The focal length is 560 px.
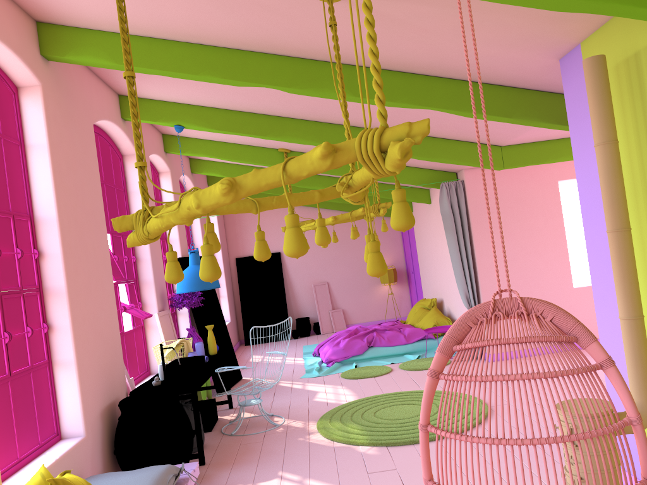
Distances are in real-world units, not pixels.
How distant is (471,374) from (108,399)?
3995 millimetres

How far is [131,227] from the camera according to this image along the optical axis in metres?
3.13

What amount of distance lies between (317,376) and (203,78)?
5.62 meters

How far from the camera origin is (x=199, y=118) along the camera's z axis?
6.68 meters

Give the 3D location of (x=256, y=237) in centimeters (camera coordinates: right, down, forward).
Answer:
(-38, -7, 320)

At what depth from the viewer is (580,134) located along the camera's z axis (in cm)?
392

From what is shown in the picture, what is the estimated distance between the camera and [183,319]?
8.89 meters

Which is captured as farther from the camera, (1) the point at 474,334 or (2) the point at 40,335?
(2) the point at 40,335

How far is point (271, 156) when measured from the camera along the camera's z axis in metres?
8.71

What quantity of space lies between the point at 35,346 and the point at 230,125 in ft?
11.2

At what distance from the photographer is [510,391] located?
6705mm

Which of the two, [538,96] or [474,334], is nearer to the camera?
[474,334]

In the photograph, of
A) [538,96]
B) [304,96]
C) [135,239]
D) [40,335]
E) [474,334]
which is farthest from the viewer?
[304,96]

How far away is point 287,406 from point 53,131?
448 centimetres

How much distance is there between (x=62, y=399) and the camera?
4522mm

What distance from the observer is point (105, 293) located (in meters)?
5.36

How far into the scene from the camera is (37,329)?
434 centimetres

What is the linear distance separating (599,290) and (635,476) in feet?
7.28

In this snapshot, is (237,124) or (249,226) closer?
(237,124)

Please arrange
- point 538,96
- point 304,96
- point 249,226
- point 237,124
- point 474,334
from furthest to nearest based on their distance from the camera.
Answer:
1. point 249,226
2. point 237,124
3. point 304,96
4. point 538,96
5. point 474,334

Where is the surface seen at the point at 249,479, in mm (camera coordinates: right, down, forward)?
(-664, 2063, 5008)

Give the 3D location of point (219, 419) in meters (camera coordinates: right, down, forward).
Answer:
(-1.34, 2.20, 7.24)

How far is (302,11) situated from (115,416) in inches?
153
